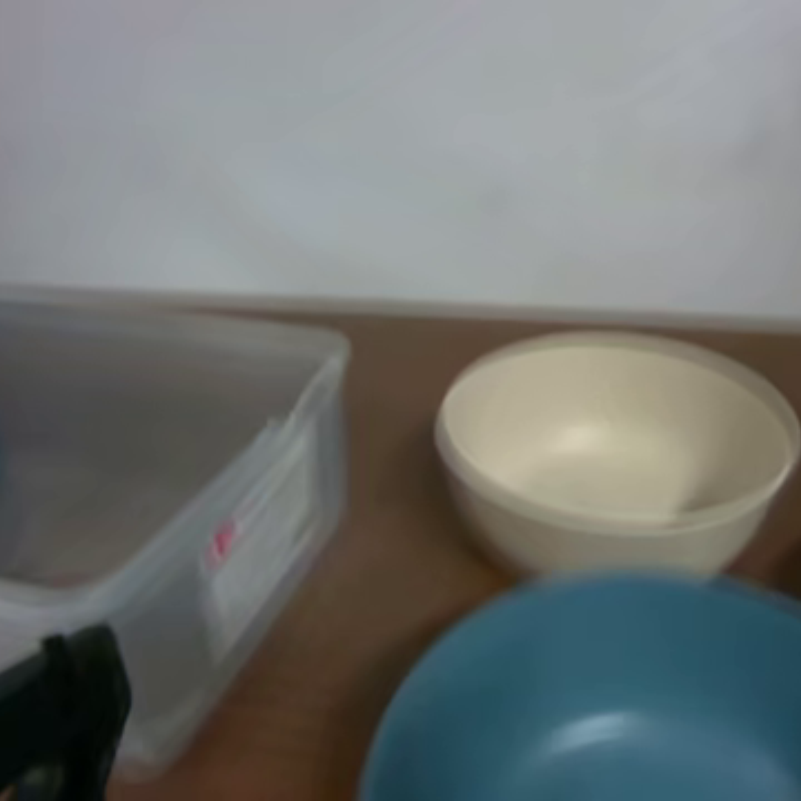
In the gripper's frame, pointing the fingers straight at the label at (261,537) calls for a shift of 8.5 centimeters left and 9.7 centimeters down.
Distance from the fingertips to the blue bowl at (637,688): 19.2 centimeters.
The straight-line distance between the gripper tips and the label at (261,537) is 20.7 centimeters.
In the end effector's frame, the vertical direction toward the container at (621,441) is down.
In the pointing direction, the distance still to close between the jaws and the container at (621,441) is 31.2 centimeters.
